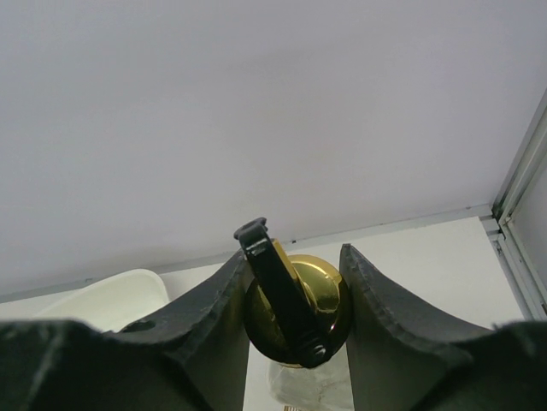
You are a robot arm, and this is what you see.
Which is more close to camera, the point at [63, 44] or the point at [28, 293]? point at [63, 44]
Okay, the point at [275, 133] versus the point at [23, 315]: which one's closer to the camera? point at [275, 133]
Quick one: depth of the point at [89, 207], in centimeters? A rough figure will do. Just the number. 55
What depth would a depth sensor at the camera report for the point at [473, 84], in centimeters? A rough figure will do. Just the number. 41
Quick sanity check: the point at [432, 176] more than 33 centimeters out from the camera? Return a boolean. true
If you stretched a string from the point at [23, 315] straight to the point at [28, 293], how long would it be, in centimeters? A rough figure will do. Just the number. 4
